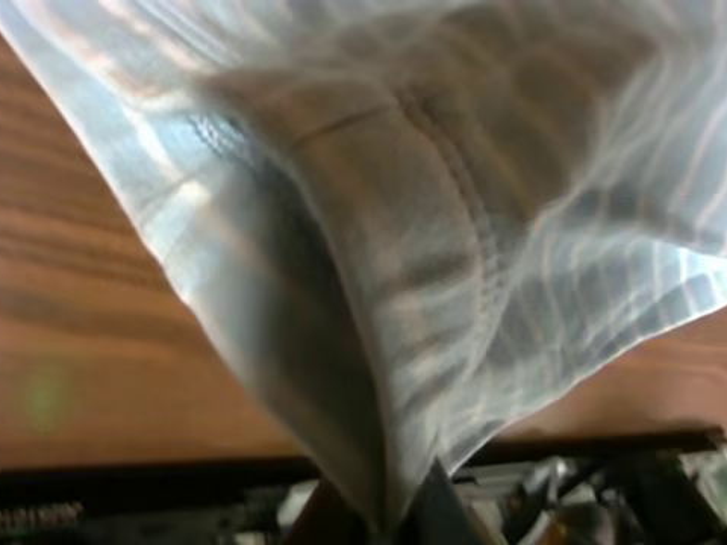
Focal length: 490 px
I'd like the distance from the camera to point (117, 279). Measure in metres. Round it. 0.17 m
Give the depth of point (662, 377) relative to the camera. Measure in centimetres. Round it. 37 cm
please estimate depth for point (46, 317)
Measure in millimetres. 173 mm
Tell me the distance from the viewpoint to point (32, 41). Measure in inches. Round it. 5 in
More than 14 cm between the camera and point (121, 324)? yes
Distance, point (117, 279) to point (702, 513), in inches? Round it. 19 in
